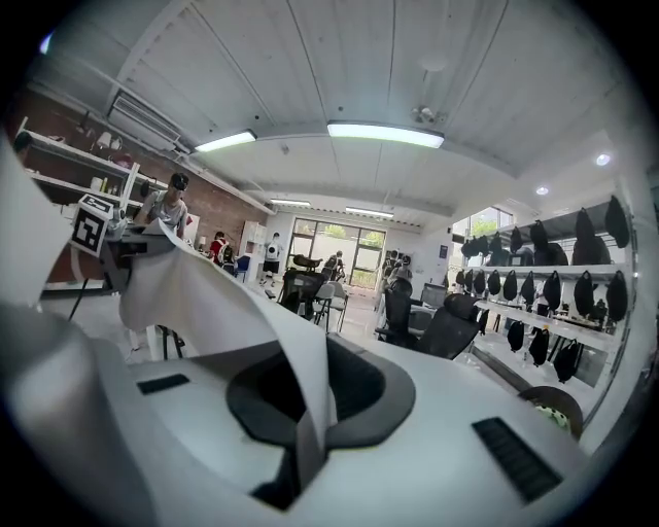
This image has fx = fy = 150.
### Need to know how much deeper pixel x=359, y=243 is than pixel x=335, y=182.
1.40 meters

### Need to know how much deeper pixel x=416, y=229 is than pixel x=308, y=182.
1.04 meters

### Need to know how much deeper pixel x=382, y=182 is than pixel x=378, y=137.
1.46 meters

